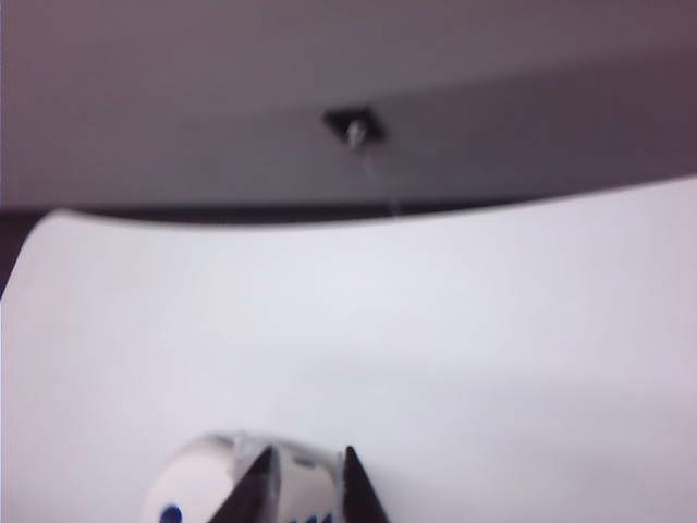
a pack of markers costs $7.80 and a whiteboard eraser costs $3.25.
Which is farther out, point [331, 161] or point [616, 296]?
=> Point [331, 161]
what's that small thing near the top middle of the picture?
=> a dark diamond shape with a shiny spot
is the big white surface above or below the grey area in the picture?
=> below
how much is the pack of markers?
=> the pack of markers costs $7.80.
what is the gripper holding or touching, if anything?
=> its dark tips are right at a white rounded object with blue marks, but it's too blurry to tell if it's gripped.
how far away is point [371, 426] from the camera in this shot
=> 12.7 in
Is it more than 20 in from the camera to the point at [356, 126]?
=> Yes
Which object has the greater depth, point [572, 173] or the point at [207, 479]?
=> Point [572, 173]
